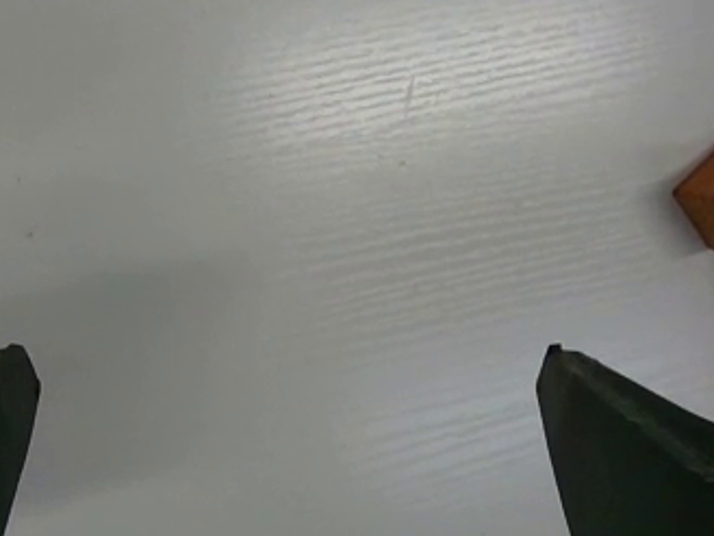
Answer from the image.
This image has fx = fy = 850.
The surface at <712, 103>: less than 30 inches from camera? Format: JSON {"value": true}
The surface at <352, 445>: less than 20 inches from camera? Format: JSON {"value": true}
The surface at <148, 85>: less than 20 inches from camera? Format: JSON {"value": true}
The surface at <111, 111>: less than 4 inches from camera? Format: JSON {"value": false}
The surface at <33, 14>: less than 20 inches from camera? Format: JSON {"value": true}
